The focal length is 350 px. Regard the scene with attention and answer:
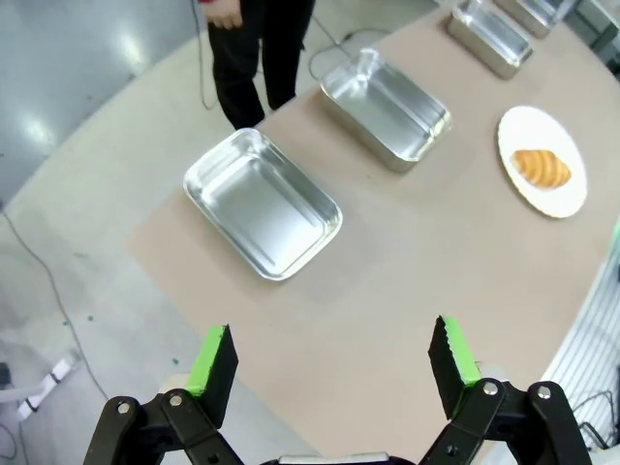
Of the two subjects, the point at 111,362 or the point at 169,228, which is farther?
the point at 111,362

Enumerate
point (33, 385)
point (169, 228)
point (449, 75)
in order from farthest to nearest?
1. point (33, 385)
2. point (449, 75)
3. point (169, 228)

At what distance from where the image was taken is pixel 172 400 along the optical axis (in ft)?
0.30

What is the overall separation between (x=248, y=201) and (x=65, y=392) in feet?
4.48

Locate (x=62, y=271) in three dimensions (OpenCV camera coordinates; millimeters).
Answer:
(-1100, 151, 1287)

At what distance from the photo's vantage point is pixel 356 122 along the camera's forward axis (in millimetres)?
469

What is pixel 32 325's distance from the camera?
1.20 m

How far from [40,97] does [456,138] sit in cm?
214.9

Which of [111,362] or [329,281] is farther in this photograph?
[111,362]

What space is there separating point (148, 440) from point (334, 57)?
6.106 feet

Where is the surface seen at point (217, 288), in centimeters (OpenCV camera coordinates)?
(-12.1, 6.6, 44.4)

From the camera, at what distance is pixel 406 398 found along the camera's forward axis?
0.43 metres

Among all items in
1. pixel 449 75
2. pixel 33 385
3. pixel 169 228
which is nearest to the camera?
pixel 169 228

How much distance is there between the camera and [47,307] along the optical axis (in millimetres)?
1235

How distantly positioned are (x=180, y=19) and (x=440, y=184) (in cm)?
191.3

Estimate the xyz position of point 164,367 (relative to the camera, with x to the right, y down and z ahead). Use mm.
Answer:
(-570, 507, 1229)

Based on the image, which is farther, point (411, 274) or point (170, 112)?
point (170, 112)

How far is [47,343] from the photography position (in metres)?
1.19

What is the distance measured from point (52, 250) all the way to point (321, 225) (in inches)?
57.29

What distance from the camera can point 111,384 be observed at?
1.18 meters

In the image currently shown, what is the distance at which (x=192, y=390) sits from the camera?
0.10 metres

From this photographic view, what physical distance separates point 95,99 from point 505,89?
1.83m

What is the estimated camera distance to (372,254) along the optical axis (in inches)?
18.68
